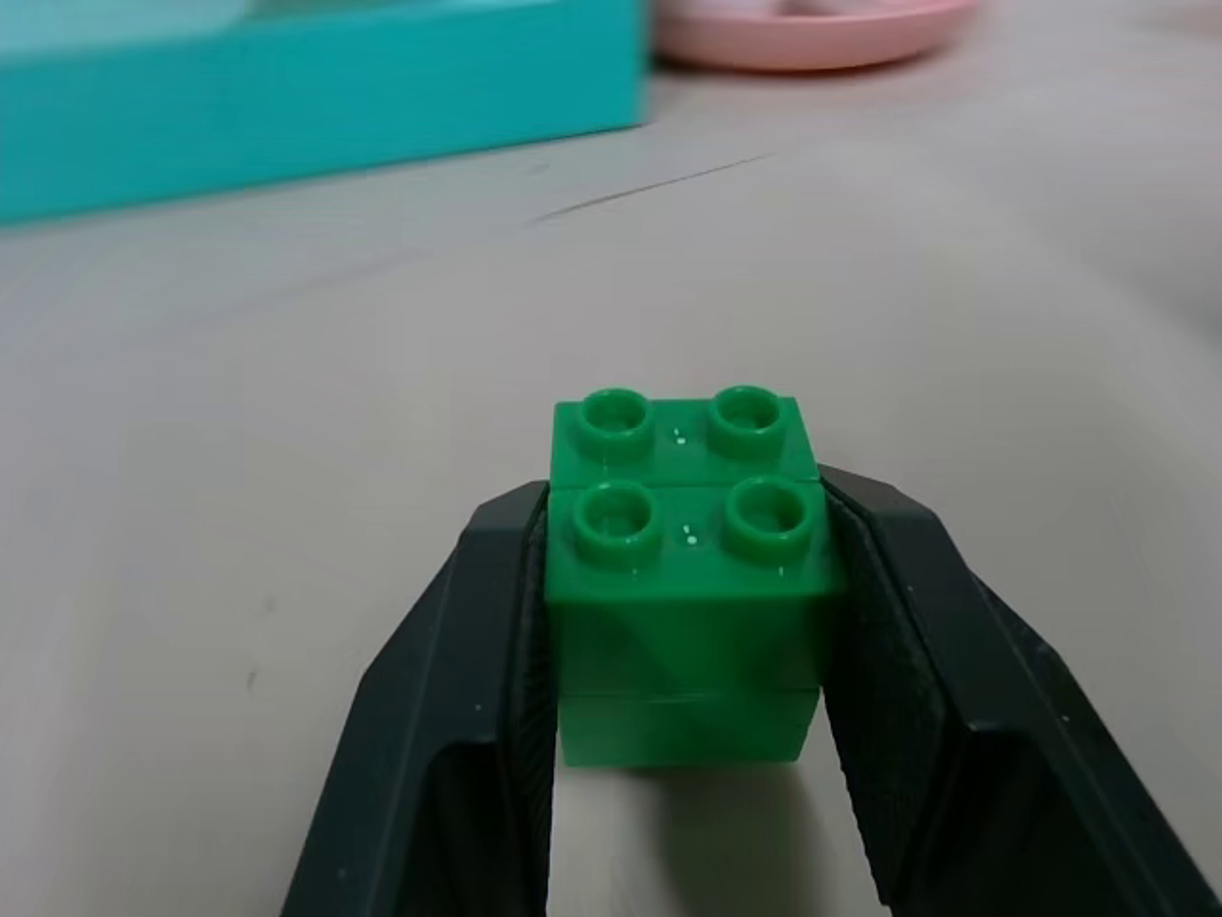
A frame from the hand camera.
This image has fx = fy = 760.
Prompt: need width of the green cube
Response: ~0.030 m

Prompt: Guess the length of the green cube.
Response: ~0.049 m

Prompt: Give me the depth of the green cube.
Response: ~0.079 m

